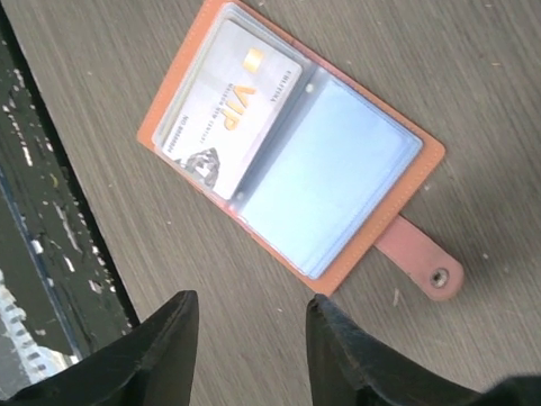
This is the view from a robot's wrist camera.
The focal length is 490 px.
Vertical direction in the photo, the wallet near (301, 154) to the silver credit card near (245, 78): up.
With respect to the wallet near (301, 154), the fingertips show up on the left side of the frame.
